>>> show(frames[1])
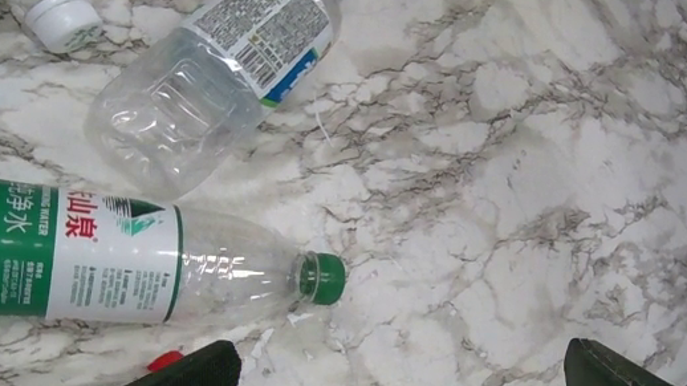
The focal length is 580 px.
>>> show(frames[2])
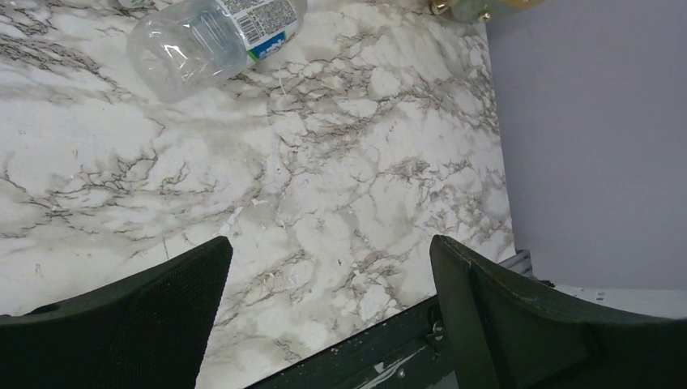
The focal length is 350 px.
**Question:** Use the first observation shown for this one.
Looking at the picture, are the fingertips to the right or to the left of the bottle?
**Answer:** right

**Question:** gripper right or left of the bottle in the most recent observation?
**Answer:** right

